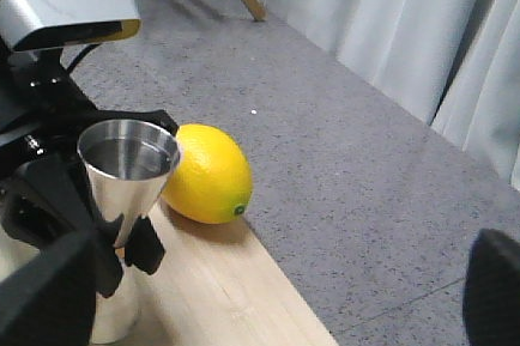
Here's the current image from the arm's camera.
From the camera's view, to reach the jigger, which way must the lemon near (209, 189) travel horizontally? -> Left
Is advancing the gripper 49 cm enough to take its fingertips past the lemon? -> Yes
